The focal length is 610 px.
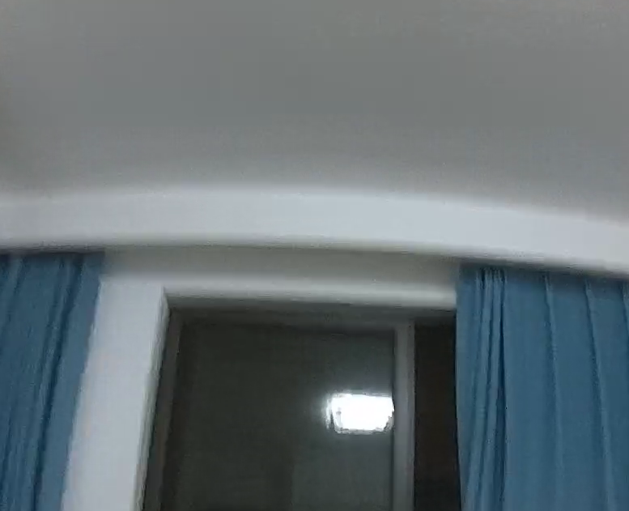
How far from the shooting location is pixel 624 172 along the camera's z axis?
6.026ft

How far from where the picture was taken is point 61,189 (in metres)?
2.151

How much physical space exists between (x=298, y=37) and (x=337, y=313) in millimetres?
1036

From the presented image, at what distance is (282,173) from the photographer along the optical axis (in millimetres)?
2044

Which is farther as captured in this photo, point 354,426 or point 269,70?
point 354,426

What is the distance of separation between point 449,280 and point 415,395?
440 millimetres

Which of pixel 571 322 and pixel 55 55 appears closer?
pixel 55 55

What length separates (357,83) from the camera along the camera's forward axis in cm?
169.9

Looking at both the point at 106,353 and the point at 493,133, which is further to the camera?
the point at 106,353

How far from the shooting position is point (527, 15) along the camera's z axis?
4.708ft

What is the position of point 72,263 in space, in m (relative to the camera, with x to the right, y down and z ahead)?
(-0.919, 0.001, 2.192)

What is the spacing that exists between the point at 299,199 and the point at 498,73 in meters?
0.831

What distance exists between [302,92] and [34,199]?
116.1cm

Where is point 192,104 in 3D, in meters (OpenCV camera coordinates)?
(-0.367, -0.474, 1.801)

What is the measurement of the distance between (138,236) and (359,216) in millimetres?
768

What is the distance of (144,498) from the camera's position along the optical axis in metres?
1.862

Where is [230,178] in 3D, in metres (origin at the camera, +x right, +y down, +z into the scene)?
(-0.287, -0.272, 2.083)

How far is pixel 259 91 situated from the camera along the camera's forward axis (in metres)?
1.752

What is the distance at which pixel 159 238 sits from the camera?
6.818ft

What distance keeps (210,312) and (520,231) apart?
1.166 metres

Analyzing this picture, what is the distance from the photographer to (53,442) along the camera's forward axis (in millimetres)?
1865
